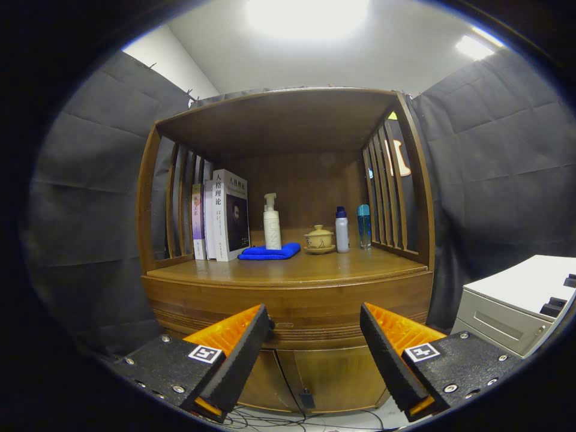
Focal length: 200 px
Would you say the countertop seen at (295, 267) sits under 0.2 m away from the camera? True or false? False.
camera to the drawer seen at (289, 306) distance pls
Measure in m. Around 0.270 m.
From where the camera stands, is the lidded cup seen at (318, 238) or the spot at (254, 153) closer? Closer: the lidded cup seen at (318, 238)
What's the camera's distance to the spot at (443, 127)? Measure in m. Looks like 0.857 m.
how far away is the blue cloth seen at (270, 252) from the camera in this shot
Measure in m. 0.482 m from the camera.
